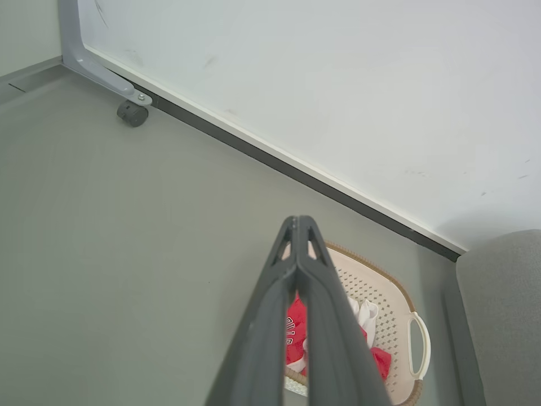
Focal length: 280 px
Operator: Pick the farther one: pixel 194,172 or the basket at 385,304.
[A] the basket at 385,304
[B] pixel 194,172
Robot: B
